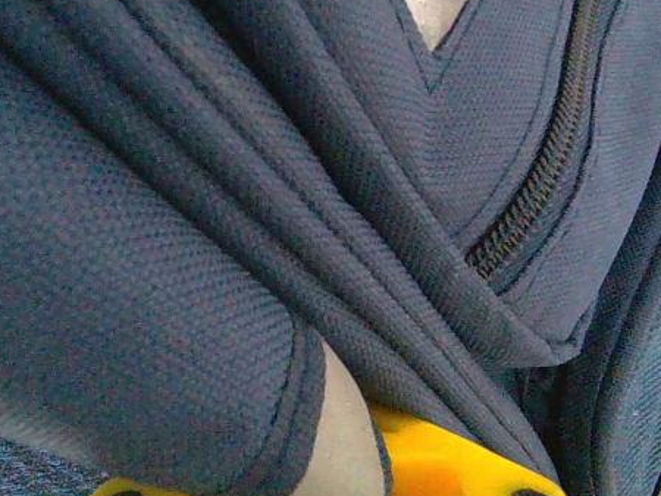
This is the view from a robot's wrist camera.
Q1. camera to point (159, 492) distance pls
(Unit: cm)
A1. 6.4 centimeters.

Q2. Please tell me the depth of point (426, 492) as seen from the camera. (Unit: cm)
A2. 7.3 centimeters.

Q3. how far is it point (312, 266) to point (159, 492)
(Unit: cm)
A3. 3.2 centimeters.

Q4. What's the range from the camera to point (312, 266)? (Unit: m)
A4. 0.076 meters.

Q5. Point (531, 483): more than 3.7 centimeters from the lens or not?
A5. Yes.

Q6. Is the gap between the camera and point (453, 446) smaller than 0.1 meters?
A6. Yes.

